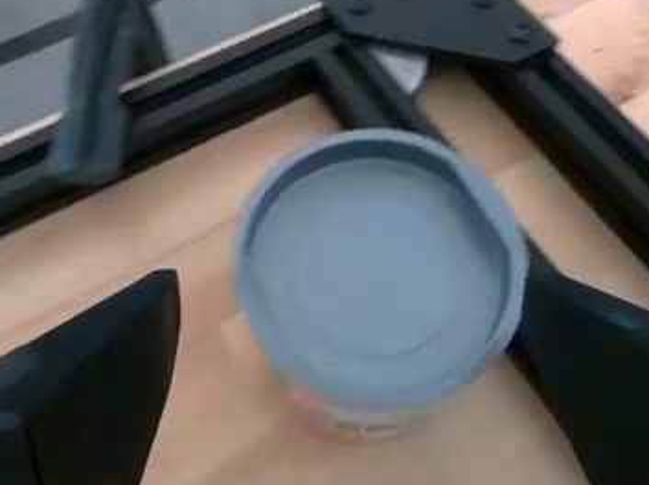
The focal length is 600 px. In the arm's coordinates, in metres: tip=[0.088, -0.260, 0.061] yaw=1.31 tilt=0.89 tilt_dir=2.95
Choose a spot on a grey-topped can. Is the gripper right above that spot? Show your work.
Grey-topped can: pixel (377, 276)
Going straight down, the gripper lands at: (365, 337)
Error right in the image ≈ 0.003 m
Error up in the image ≈ 0.014 m
Image right, in the arm's axes = (cos(yaw), sin(yaw)) = (cos(1.31), sin(1.31)) = (0.258, 0.966)
Image up, in the arm's axes = (-sin(yaw), cos(yaw)) = (-0.966, 0.258)
Move = error right × image right + error up × image up = 0.003 × (0.258, 0.966) + 0.014 × (-0.966, 0.258) = (-0.013, 0.007) m
Target = tip + move = (0.088, -0.260) + (-0.013, 0.007) = (0.075, -0.253) m
Length of the move = √((-0.013)² + 0.007²) = 0.015 m
Lined up (within 0.02 m)? 0.015 < 0.02, so yes
